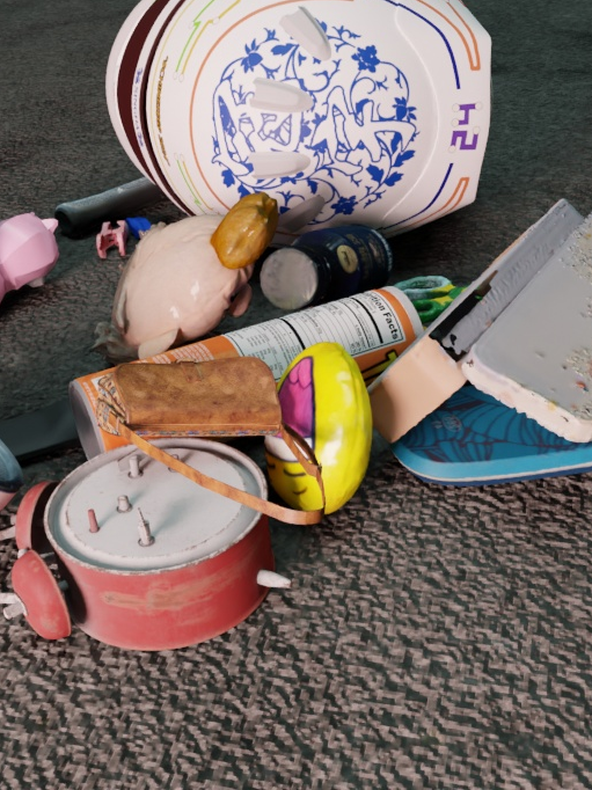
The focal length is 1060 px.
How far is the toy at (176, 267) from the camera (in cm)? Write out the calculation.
Opposite edges: (96, 348), (276, 202)
Actual size parallel to the image plane ≈ 15.5 cm
Size in the image = √((276 - 96)² + (348 - 202)²) = 232 px
Depth = focal length × actual size / size in the image = 1060 × 15.5 / 232 = 70.8 cm
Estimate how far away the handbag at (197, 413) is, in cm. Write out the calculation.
Opposite edges: (97, 400), (323, 501)
Actual size parallel to the image plane ≈ 11.7 cm
Size in the image = √((323 - 97)² + (501 - 400)²) = 248 px
Depth = focal length × actual size / size in the image = 1060 × 11.7 / 248 = 50.0 cm
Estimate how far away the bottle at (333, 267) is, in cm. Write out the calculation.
Opposite edges: (260, 284), (390, 248)
Actual size parallel to the image plane ≈ 9.3 cm
Size in the image = √((390 - 260)² + (284 - 248)²) = 135 px
Depth = focal length × actual size / size in the image = 1060 × 9.3 / 135 = 73.0 cm
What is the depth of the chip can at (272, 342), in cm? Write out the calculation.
Opposite edges: (76, 420), (420, 319)
Actual size parallel to the image plane ≈ 21.7 cm
Size in the image = √((420 - 76)² + (420 - 319)²) = 359 px
Depth = focal length × actual size / size in the image = 1060 × 21.7 / 359 = 64.1 cm
